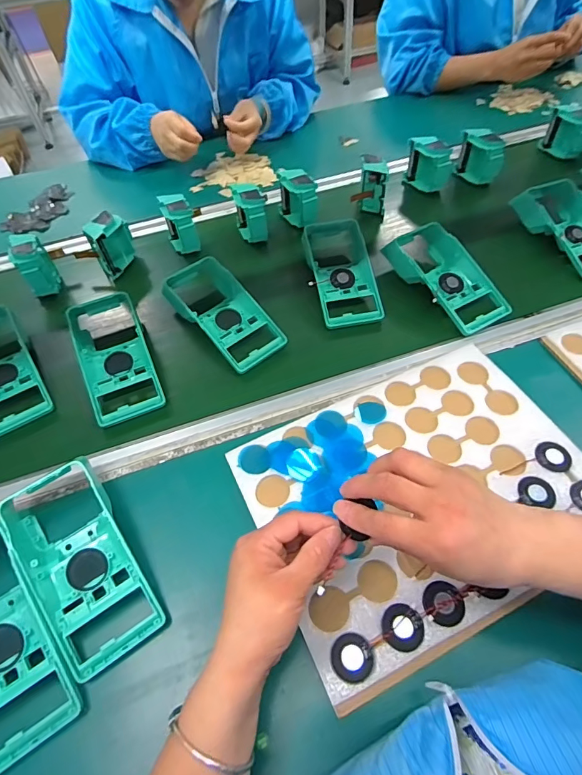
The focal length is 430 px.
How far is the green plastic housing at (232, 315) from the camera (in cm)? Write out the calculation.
Endpoints: (180, 270), (268, 358)
Actual span ~ 16.7 cm
Span in pixels = sqrt((268 - 180)**2 + (358 - 270)**2) = 124 px
Distance = focal length * actual span / span in pixels = 430 * 16.7 / 124 = 57.9 cm
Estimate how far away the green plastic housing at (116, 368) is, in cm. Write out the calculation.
Endpoints: (96, 298), (134, 418)
Actual span ~ 15.9 cm
Span in pixels = sqrt((134 - 96)**2 + (418 - 298)**2) = 126 px
Distance = focal length * actual span / span in pixels = 430 * 15.9 / 126 = 54.3 cm
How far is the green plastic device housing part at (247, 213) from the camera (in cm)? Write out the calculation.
Endpoints: (246, 184), (258, 243)
Actual span ~ 9.6 cm
Span in pixels = sqrt((258 - 246)**2 + (243 - 184)**2) = 60 px
Distance = focal length * actual span / span in pixels = 430 * 9.6 / 60 = 68.8 cm
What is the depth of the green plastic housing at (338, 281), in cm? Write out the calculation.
Endpoints: (328, 222), (358, 325)
Actual span ~ 15.7 cm
Span in pixels = sqrt((358 - 328)**2 + (325 - 222)**2) = 107 px
Distance = focal length * actual span / span in pixels = 430 * 15.7 / 107 = 63.1 cm
